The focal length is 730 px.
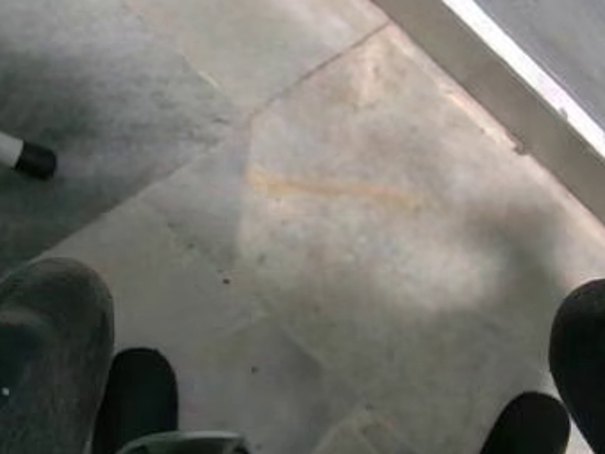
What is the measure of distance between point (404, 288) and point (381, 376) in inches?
3.30

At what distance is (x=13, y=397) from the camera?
0.213 ft

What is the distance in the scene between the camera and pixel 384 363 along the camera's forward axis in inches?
26.42

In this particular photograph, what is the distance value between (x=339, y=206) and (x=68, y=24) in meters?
0.30

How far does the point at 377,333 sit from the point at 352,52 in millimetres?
264

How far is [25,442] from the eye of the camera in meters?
0.07

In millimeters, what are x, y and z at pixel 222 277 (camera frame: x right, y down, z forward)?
(-73, 46, 652)

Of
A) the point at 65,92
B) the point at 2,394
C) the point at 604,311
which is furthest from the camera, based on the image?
the point at 65,92

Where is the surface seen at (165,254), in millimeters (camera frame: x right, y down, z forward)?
(-123, 25, 645)

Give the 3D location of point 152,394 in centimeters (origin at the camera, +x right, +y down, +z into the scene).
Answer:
(-12.7, 14.2, 61.0)

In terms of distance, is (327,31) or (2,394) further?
(327,31)

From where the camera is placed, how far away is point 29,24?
0.65 m

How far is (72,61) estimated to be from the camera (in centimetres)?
64.8

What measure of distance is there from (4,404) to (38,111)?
0.62 meters

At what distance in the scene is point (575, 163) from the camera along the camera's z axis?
2.204 ft

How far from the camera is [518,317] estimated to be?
27.46 inches

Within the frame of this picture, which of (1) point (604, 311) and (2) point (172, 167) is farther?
(2) point (172, 167)

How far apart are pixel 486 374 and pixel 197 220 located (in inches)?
12.08

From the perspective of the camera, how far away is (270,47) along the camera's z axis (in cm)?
67.8

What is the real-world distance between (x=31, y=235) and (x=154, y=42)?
20.5 centimetres

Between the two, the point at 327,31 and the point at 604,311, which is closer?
the point at 604,311

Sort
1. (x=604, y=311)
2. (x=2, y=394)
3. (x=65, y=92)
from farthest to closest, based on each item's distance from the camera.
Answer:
(x=65, y=92) → (x=604, y=311) → (x=2, y=394)

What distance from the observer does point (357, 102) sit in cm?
68.7
